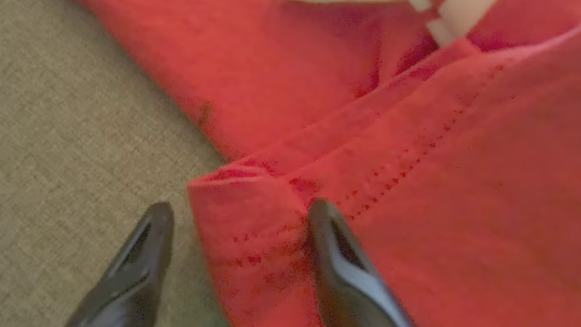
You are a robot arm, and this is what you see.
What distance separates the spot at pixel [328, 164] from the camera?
4.8in
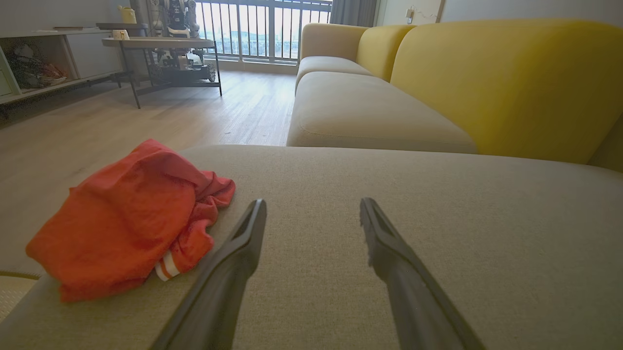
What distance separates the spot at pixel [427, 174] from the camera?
15.5in
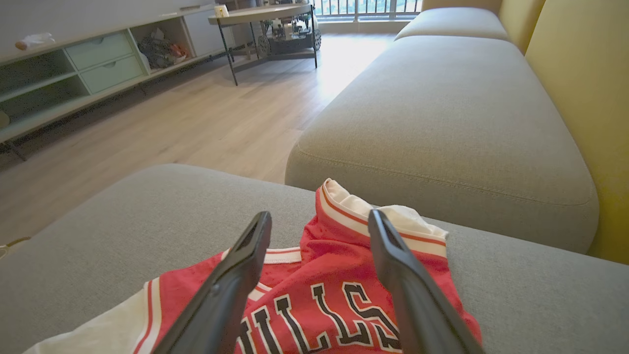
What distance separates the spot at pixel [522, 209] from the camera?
14.7in
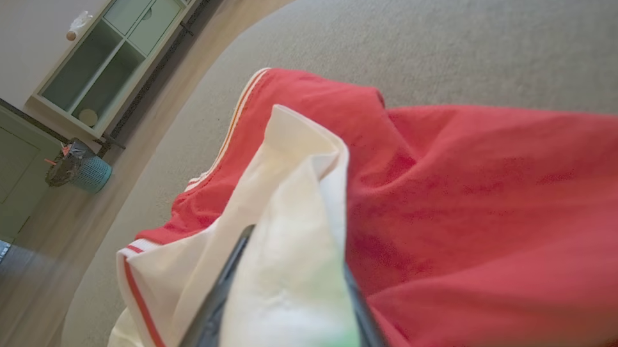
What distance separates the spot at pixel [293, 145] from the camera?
5.1in
